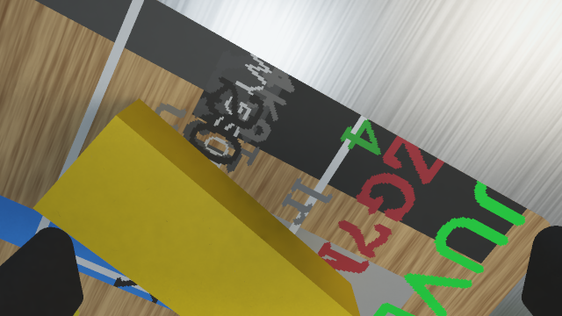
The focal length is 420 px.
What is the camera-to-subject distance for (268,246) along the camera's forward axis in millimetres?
134

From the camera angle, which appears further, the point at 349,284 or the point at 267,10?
the point at 349,284

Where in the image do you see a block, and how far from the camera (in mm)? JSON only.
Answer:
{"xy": [187, 227], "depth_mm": 131}

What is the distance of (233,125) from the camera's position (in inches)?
5.64

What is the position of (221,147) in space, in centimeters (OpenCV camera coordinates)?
(-2.1, -0.4, 14.6)

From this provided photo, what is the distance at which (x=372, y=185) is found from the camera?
0.152m

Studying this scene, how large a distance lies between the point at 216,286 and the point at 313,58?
0.266 ft

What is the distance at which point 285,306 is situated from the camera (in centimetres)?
14.2

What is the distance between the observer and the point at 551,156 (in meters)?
0.150

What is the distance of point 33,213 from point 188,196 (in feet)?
0.221

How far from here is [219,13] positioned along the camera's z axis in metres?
0.131

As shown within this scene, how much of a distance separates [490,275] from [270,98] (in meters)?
0.112

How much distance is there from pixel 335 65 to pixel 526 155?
0.252 feet

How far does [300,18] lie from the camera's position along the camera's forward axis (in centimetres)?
13.2

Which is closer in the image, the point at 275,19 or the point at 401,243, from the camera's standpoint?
the point at 275,19

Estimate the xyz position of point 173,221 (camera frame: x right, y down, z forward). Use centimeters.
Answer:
(-3.3, 2.0, 13.0)

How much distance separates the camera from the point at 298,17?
13.2 centimetres
